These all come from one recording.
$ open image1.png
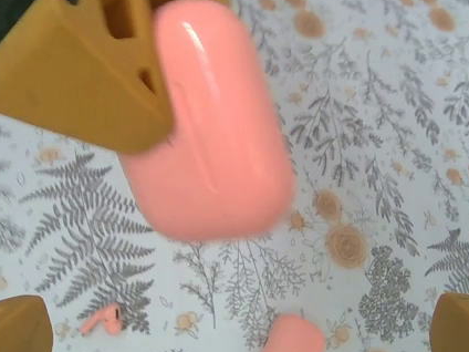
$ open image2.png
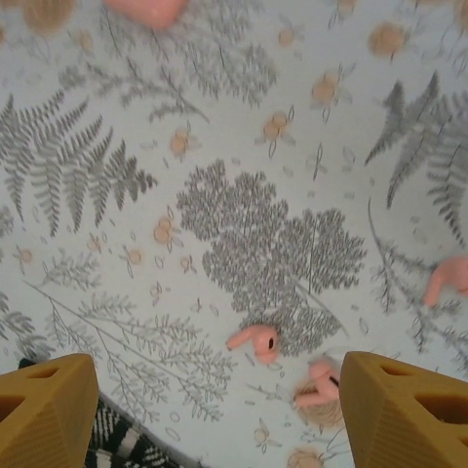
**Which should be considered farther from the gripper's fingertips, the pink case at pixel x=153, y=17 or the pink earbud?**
the pink case

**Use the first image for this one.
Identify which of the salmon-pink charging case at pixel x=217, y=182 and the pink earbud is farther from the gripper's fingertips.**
the pink earbud

